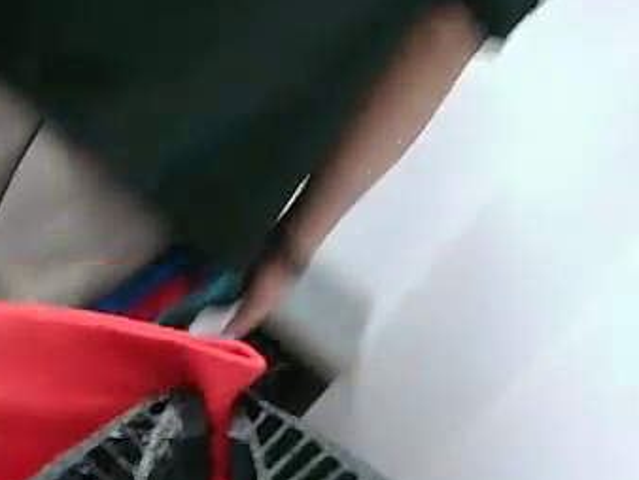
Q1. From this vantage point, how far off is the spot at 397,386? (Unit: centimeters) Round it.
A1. 155 cm

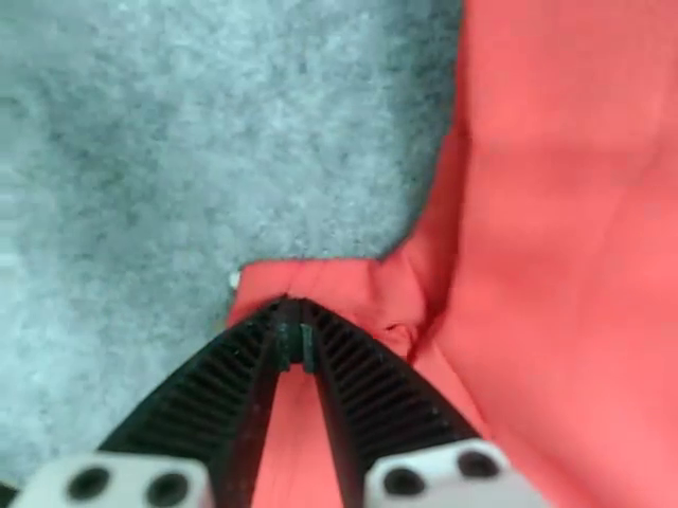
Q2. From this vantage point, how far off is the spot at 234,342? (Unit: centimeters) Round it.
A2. 11 cm

